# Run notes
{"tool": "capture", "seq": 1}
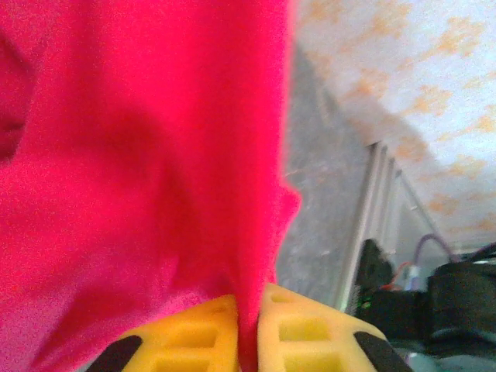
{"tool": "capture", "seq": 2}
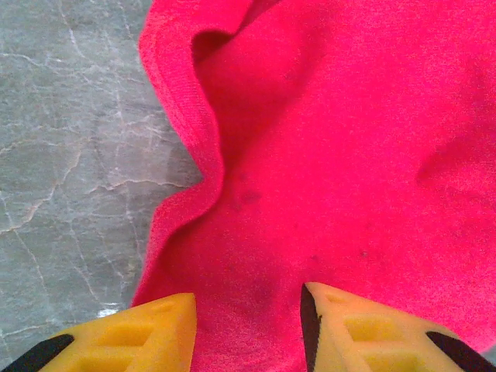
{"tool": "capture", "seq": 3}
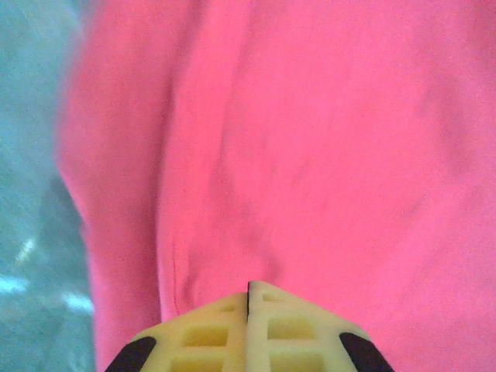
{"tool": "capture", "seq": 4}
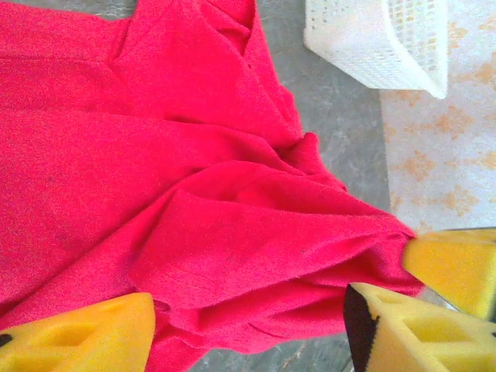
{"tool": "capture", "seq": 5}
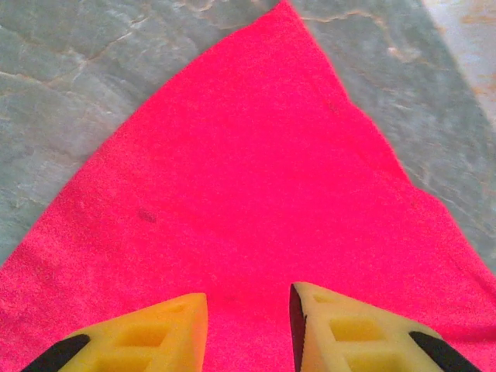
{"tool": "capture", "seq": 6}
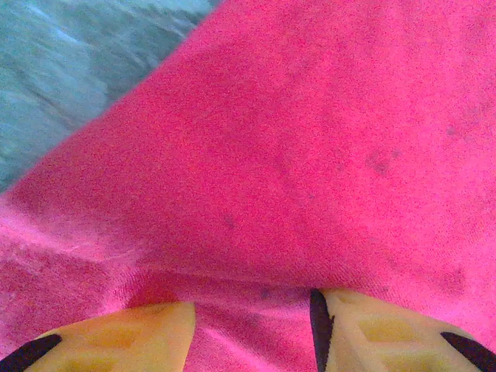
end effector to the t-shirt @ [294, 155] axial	0.008 metres
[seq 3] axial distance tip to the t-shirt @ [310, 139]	0.122 metres
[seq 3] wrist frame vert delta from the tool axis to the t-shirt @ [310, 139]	up 0.014 metres
